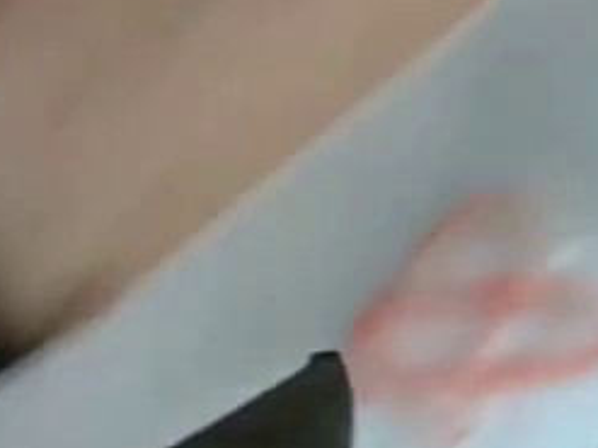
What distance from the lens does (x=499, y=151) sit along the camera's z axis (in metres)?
0.224

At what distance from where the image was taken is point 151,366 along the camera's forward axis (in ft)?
0.847

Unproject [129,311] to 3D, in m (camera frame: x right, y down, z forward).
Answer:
(-0.050, 0.027, 0.257)

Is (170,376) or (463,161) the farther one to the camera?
(170,376)

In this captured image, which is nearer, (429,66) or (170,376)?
(429,66)

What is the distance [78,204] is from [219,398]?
0.072 metres

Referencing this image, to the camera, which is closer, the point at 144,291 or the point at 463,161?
the point at 463,161

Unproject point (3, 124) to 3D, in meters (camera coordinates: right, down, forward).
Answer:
(-0.084, -0.029, 0.255)

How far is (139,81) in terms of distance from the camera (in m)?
0.245

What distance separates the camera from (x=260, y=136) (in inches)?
9.45

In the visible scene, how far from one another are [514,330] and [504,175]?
0.157 ft

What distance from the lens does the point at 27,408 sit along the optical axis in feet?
0.882

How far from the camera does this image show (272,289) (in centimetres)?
24.6

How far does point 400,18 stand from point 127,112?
0.085 m

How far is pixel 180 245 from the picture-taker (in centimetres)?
25.1

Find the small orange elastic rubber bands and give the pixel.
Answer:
[492,325]

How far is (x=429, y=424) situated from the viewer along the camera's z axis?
0.798 feet

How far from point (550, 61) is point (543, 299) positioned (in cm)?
7.1
